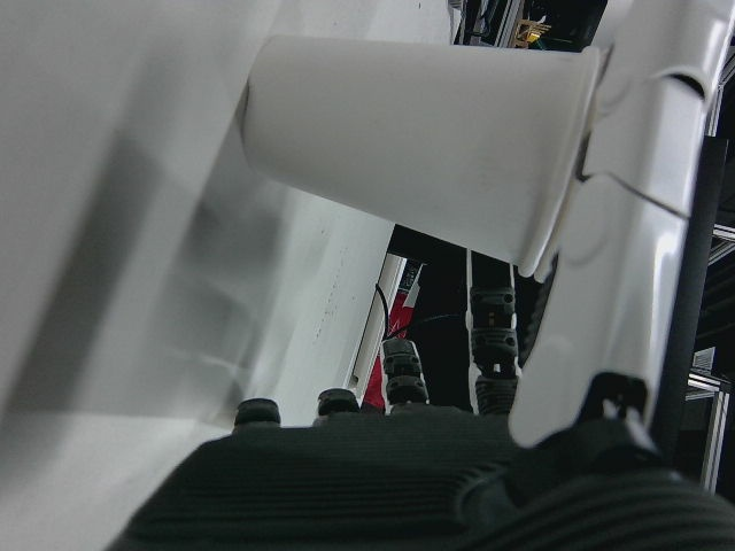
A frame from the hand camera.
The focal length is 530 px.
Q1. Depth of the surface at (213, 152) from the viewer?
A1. 169 mm

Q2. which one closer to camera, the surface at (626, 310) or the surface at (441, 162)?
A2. the surface at (626, 310)

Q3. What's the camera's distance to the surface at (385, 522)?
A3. 75 mm

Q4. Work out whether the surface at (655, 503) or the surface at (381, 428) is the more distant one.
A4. the surface at (381, 428)

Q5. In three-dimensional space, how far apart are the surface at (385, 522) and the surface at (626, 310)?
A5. 45 mm

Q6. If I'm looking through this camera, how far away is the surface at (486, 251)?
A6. 158 mm

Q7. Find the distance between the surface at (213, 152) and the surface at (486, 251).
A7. 91 mm

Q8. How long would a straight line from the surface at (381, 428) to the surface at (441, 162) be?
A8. 80 mm

